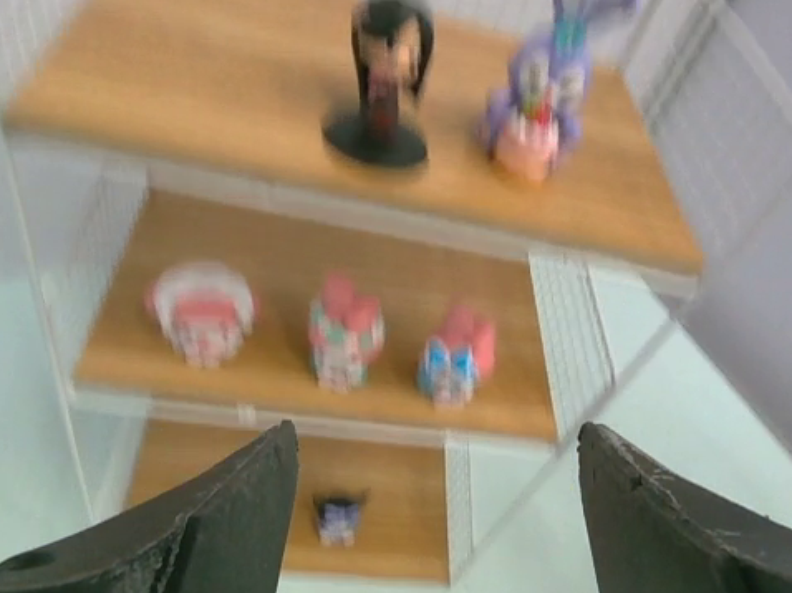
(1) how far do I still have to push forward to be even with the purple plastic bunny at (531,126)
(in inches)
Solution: 6.7
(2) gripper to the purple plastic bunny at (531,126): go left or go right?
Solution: right
